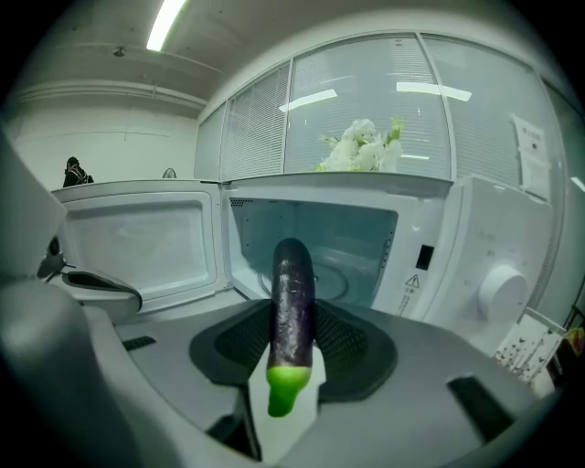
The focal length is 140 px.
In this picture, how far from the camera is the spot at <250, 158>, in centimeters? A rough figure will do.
I'd estimate 120 cm.
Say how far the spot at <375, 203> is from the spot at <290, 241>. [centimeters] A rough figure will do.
Looks like 9 cm.
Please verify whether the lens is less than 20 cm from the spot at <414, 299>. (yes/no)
Yes.
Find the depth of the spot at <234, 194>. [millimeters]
Maybe 246 mm.
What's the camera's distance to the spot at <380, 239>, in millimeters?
The spot at <380, 239> sits about 341 mm away.
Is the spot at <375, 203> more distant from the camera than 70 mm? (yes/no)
Yes.
